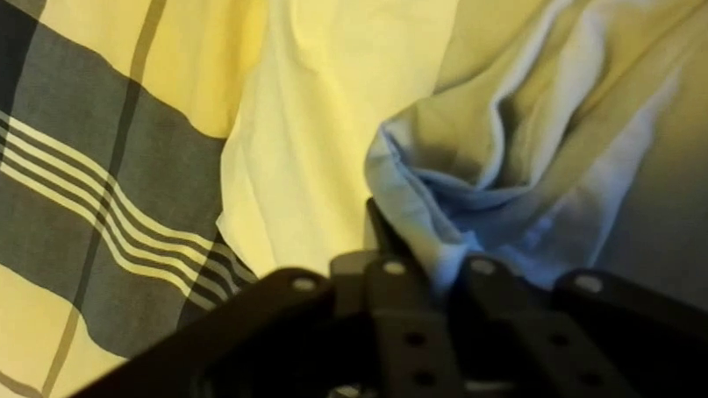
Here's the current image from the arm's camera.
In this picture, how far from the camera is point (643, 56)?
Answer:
166 mm
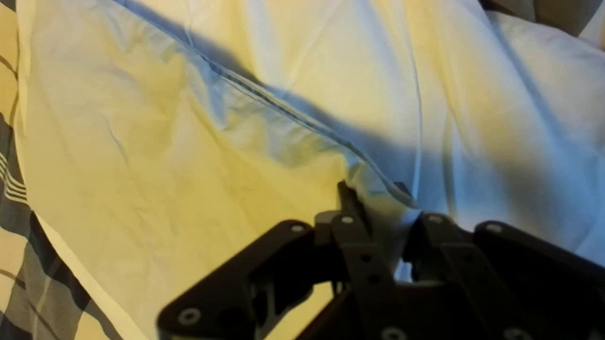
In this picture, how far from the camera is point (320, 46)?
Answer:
215 mm
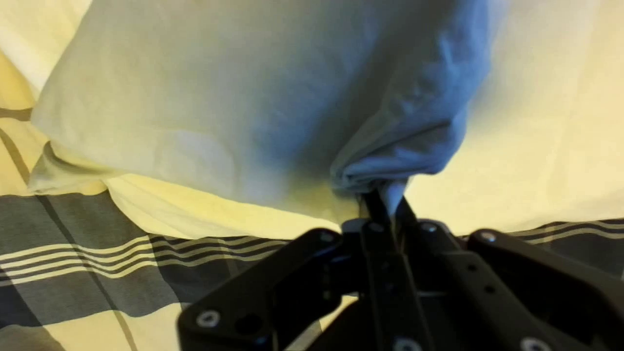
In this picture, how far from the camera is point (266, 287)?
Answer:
95 mm
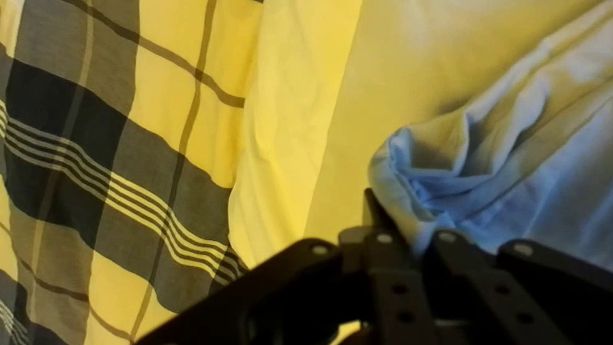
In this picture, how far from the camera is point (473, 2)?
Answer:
198 mm
